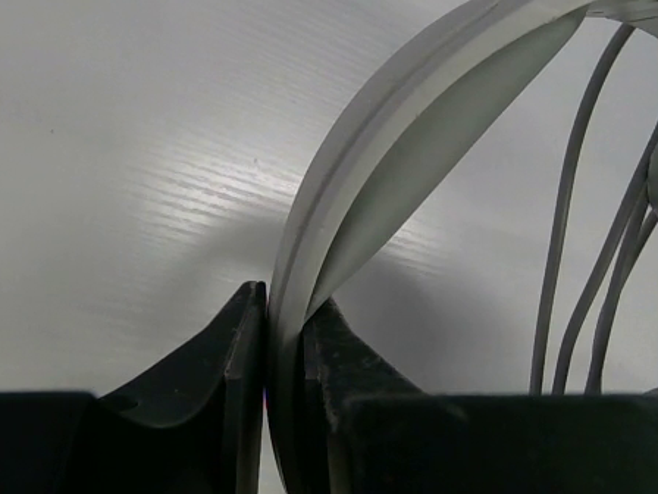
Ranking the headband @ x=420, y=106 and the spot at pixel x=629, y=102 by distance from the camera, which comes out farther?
the spot at pixel x=629, y=102
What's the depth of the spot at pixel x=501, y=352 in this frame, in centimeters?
around 29.1 centimeters
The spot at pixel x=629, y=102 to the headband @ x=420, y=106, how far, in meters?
around 0.326 meters
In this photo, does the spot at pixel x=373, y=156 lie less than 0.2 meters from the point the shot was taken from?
yes
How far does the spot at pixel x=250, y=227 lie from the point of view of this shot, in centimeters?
around 24.6 centimeters
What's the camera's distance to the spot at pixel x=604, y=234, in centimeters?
around 33.5 centimeters
